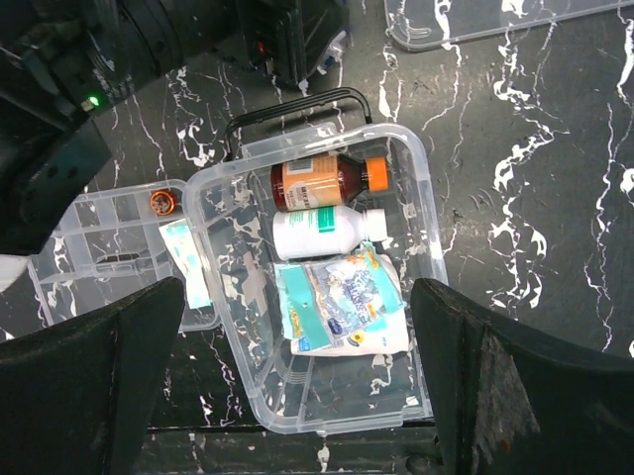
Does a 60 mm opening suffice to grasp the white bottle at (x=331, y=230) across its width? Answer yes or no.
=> Yes
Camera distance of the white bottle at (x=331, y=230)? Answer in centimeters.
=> ~34 cm
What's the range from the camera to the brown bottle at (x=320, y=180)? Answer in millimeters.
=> ~328 mm
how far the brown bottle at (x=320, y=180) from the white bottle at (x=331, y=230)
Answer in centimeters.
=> ~4 cm
